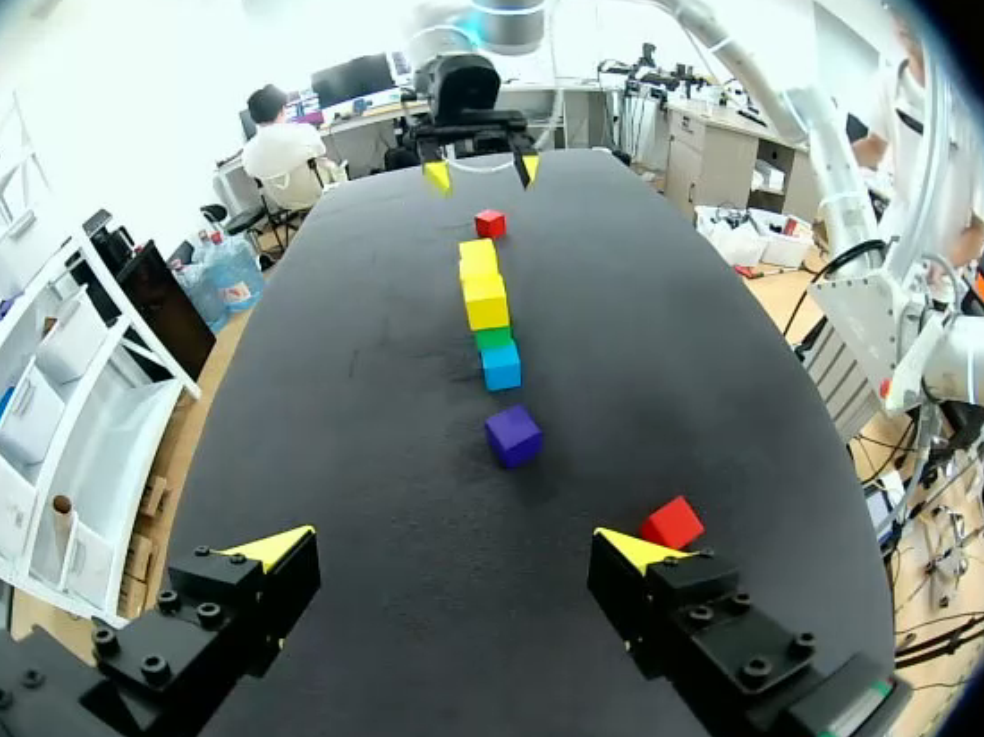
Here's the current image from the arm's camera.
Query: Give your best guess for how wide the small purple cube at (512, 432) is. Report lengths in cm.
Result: 3.5 centimeters
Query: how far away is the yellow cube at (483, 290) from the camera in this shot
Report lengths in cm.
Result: 27.7 centimeters
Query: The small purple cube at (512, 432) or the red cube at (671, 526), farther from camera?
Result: the small purple cube
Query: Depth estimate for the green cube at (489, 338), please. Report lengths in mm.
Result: 310 millimeters
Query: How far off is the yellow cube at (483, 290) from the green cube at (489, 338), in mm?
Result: 47 millimeters
